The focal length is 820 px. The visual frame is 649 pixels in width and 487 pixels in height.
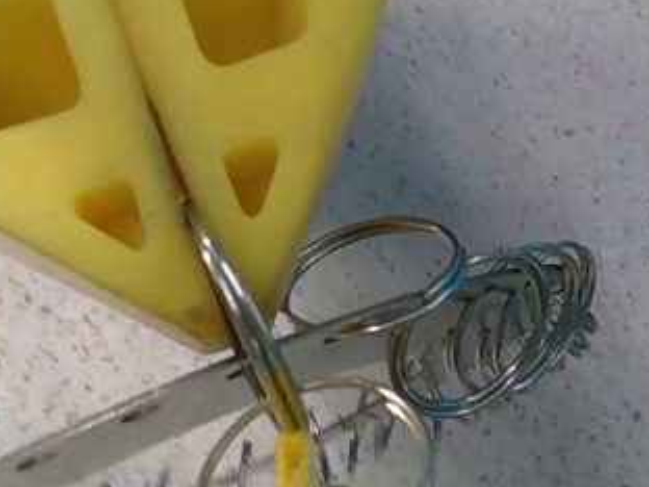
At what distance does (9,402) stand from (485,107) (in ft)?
0.78

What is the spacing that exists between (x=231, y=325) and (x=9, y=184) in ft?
0.07

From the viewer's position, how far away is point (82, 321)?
0.922ft

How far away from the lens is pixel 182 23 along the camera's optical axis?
70mm

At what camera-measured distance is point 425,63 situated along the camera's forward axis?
38.3cm

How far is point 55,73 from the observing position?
0.07 meters

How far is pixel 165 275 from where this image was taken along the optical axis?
7.1 cm

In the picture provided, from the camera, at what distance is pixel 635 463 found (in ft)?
0.96

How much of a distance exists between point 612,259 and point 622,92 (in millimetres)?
101

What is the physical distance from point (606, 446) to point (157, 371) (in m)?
0.16

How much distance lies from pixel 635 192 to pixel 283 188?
0.32 metres

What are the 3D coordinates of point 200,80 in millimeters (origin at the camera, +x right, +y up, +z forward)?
(-11, 14, 71)

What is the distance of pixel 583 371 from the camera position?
1.016 ft

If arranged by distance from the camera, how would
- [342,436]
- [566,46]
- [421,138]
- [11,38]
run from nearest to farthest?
1. [11,38]
2. [342,436]
3. [421,138]
4. [566,46]

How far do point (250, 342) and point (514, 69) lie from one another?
0.34m

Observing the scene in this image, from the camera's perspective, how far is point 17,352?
27.1 cm

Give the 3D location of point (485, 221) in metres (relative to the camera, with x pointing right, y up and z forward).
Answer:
(0.067, 0.009, 0.339)

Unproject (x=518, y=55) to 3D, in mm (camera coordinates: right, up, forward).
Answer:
(94, 91, 398)

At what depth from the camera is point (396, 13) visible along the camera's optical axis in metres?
0.40

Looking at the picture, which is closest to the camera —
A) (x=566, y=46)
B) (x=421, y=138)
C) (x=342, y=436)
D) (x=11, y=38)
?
(x=11, y=38)

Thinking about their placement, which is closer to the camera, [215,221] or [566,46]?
[215,221]
